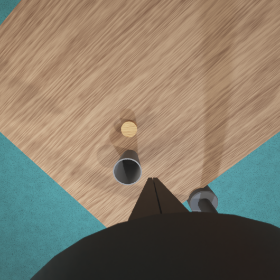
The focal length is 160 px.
Compare the depth of point (203, 177) and the cylinder located at (129, 128); which is closer to the camera?
the cylinder located at (129, 128)
Depth reading at the cup located at (128, 168)?
roughly 45.8 cm
Of point (205, 148) and point (26, 220), which one is farther from the camera?
point (26, 220)
Tell me the distance between the camera and point (251, 93).
roughly 43.7 cm
What distance is point (22, 266) from the camera at?
roughly 138.9 cm
Range to point (241, 106)?
roughly 44.5 cm
